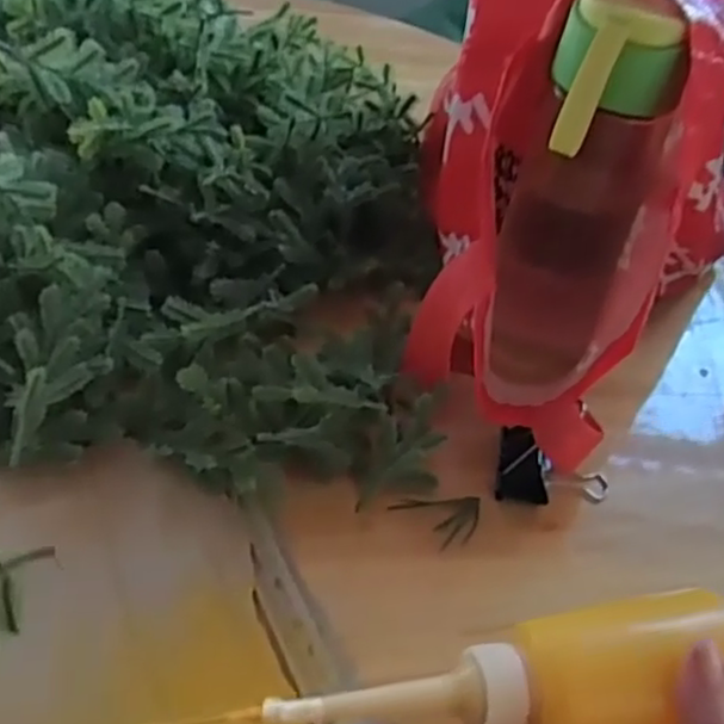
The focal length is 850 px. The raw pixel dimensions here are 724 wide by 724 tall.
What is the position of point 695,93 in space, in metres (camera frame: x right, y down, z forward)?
(0.156, -0.125, 0.393)

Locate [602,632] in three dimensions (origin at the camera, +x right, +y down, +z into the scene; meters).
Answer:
(0.083, 0.093, 0.288)

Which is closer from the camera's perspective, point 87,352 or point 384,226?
point 87,352

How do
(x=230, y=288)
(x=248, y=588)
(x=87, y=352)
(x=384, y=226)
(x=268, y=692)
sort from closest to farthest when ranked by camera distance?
(x=268, y=692)
(x=248, y=588)
(x=87, y=352)
(x=230, y=288)
(x=384, y=226)

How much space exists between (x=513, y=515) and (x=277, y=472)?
0.126 metres

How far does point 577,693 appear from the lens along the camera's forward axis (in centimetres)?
27.9

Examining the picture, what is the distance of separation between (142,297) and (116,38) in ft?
0.797

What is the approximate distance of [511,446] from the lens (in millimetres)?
469

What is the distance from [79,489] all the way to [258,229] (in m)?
0.198

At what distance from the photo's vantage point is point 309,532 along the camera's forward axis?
1.433 feet

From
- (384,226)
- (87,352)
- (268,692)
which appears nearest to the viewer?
(268,692)

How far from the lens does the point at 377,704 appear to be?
10.87 inches

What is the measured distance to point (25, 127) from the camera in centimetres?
57.9

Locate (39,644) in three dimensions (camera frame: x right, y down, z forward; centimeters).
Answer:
(-13.5, 11.9, 36.1)

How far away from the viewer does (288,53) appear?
24.65 inches

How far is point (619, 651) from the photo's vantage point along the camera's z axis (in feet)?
0.937

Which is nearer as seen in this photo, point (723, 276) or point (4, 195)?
point (4, 195)

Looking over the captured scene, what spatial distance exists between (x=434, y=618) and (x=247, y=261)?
241 mm

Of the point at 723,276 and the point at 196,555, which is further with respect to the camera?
the point at 723,276

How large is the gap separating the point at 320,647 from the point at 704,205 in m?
0.346

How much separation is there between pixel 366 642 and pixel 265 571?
63 millimetres

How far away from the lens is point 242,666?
14.33 inches

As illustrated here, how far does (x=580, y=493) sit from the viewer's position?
0.456 meters
